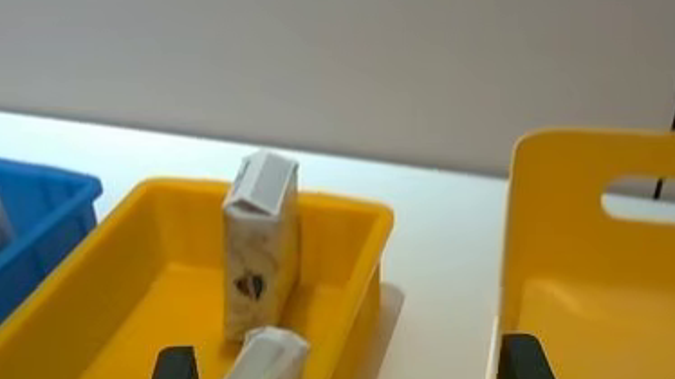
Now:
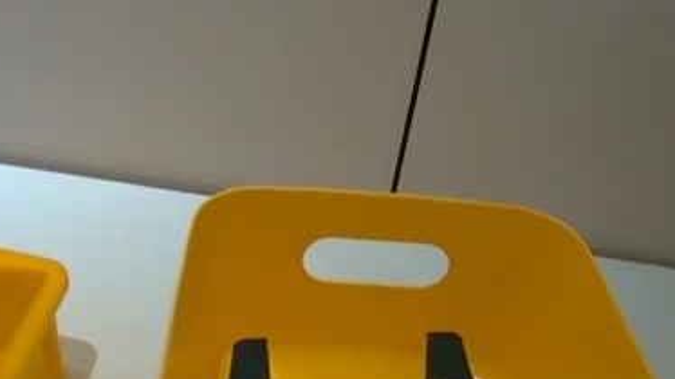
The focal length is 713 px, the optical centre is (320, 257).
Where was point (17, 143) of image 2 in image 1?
[323, 141]
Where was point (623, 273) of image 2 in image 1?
out of view
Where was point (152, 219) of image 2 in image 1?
[439, 198]
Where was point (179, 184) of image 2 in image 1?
[459, 174]
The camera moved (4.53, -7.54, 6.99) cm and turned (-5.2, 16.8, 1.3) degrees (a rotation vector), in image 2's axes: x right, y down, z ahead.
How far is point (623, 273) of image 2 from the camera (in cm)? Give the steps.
Match in image 1: out of view, so can't triangulate
Depth ≈ 55.5 cm
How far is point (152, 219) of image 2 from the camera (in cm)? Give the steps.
Match in image 1: (439, 198)
Lens distortion: small
Corrected for the turn = (439, 198) rotated by (5.2, -16.8, -1.3) degrees = (226, 132)
Disparity in y = 132 - 219 = -87 px
Pixels from centre = 132 - 257 = -125 px
Depth = (focal length · move down - pixels from centre · move ahead) / disparity = (713 · (-7.54) - (-125) · 6.99) / (-87) = (-5376.02 - (-873.75)) / (-87) = -4502.27 / (-87) = 51.8 cm
